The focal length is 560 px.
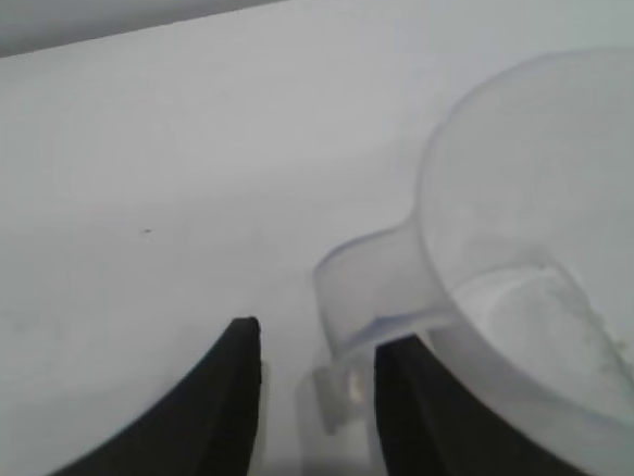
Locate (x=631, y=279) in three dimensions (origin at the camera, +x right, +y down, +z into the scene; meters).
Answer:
(0.090, 0.012, 0.162)

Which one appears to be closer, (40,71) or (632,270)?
(632,270)

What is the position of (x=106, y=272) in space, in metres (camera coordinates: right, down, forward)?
(-0.066, 0.011, 0.177)

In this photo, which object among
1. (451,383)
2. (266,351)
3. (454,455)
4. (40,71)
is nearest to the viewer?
(454,455)

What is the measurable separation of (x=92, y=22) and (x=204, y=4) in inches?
2.04

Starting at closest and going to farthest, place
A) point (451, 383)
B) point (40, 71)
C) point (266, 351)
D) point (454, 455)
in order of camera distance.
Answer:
point (454, 455)
point (451, 383)
point (266, 351)
point (40, 71)

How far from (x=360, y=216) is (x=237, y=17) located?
124 mm

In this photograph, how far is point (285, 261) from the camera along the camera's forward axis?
174mm

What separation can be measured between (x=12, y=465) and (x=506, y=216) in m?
0.155

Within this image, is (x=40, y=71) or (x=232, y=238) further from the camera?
(x=40, y=71)

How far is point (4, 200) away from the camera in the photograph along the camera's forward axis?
19.8 centimetres

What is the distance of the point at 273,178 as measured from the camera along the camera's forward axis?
193 millimetres

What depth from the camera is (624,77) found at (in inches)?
8.15

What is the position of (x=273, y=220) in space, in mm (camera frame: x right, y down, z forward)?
(-14, -6, 183)

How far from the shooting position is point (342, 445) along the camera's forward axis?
142mm

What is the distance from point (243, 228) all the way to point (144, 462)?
0.383 ft

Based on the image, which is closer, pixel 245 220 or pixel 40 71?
pixel 245 220

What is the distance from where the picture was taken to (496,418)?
0.083m

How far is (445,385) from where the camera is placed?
0.302ft

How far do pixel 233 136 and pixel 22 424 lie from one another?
113mm

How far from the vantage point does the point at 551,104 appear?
0.202 meters

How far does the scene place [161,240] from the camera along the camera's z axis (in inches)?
7.17
